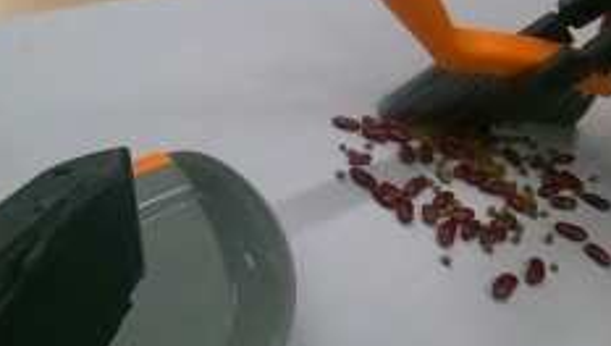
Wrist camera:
Of the two, the orange brush at 433,24 and pixel 156,38, which one is farther back?
pixel 156,38
What depth would a depth sensor at the camera report for the spot at 150,163? No need to be exact. Write numbers in words.
twenty-eight centimetres
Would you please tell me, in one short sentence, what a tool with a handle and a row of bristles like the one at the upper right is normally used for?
It is normally used for sweeping up loose debris or small items.
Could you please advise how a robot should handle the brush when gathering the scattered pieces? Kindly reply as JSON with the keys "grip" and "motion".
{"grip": "Hold it firmly by the orange handle, keeping clear of the bristles", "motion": "Sweep gently and slowly with the bristles touching the surface, so the pieces don't scatter"}
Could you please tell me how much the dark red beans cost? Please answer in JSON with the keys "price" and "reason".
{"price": null, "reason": "I'm sorry, but the price can't be told from the photo."}
